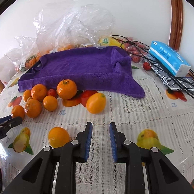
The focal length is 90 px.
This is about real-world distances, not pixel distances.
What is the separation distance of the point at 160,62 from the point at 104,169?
0.343 m

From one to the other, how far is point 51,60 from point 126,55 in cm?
32.2

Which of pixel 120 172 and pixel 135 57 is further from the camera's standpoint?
pixel 135 57

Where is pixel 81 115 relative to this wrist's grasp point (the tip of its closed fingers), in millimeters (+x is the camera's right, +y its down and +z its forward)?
(-37, -9, 41)

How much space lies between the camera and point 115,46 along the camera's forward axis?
0.302 m

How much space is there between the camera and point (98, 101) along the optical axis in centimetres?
15.0

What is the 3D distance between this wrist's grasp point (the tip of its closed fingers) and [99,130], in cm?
2.1

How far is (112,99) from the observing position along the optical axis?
185 millimetres

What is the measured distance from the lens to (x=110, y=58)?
30.9 cm

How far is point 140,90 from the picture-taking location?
0.183 metres

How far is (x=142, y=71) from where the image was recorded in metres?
0.245

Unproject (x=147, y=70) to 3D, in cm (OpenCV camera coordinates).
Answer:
(15.9, -8.8, 25.2)

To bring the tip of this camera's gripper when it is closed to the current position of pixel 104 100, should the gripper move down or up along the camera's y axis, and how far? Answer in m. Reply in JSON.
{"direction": "up", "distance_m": 0.036}

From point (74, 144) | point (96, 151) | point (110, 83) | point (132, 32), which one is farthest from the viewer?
point (132, 32)

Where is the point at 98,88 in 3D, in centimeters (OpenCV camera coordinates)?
(0.4, -1.9, 20.2)

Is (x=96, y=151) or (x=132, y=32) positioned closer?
(x=96, y=151)

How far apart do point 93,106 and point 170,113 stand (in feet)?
0.526

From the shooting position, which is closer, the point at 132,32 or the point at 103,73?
the point at 103,73

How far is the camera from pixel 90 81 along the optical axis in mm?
195

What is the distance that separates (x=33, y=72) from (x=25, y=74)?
35mm

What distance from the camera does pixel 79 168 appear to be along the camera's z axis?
100mm

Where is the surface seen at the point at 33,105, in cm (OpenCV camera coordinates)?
(-13.2, 1.6, 15.9)

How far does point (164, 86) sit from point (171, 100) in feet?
0.159

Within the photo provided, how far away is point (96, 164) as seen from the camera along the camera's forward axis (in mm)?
105

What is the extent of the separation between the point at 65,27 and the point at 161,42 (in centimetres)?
52.5

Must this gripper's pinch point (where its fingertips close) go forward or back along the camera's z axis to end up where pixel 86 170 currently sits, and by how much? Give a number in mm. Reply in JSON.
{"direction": "back", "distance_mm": 29}

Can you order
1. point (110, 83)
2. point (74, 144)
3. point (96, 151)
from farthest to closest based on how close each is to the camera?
point (110, 83), point (96, 151), point (74, 144)
